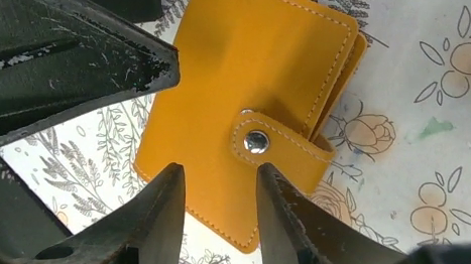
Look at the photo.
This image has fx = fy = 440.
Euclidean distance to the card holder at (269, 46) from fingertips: 2 inches
